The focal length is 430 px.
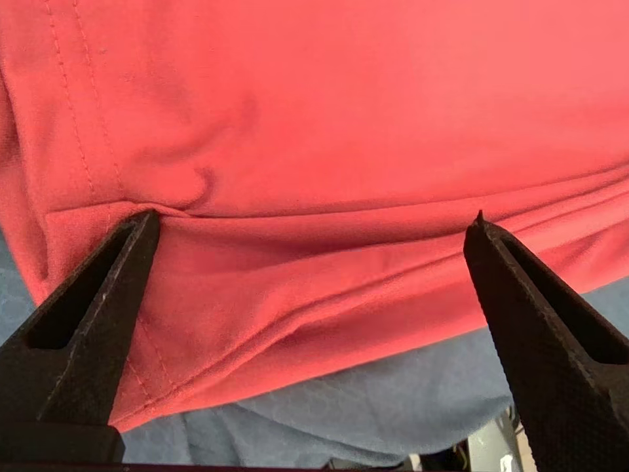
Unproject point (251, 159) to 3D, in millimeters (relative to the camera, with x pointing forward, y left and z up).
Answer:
(127, 19, 23)

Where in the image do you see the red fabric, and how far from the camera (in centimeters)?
(317, 98), 13.5 centimeters

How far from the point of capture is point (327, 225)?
0.460ft

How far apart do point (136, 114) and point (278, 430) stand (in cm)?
12.8

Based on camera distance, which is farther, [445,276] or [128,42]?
[445,276]

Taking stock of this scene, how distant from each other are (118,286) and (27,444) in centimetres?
4.0

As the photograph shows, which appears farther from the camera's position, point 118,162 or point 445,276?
point 445,276

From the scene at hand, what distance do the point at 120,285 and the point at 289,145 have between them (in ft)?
0.218

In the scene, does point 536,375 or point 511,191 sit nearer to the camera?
point 536,375

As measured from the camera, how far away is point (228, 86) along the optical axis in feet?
0.399

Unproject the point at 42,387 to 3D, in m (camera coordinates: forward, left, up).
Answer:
(0.066, 0.045, -0.025)

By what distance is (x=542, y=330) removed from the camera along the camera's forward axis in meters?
0.089

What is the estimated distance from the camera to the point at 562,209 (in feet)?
0.557

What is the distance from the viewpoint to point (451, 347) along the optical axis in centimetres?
19.5

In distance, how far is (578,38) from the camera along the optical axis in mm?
163

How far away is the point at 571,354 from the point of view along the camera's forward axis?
0.081m

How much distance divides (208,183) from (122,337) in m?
0.050

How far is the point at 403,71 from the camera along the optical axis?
0.143m
